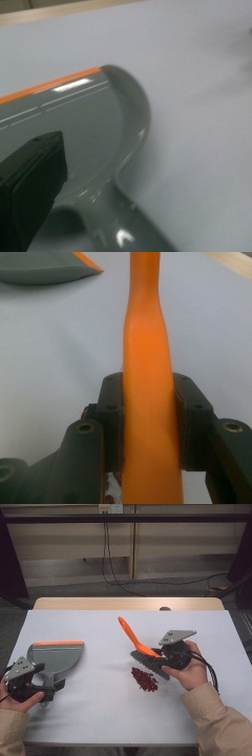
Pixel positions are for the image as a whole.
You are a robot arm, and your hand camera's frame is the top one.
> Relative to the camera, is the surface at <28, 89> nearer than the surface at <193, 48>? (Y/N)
Y
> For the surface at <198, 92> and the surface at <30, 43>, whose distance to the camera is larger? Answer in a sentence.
Seen from the camera, of the surface at <198, 92> and the surface at <30, 43> the further one is the surface at <30, 43>.
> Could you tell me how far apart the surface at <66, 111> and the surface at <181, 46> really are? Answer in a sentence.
The surface at <66, 111> and the surface at <181, 46> sit about 189 mm from each other.
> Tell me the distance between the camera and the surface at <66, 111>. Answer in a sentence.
Seen from the camera, the surface at <66, 111> lies at a depth of 212 mm.
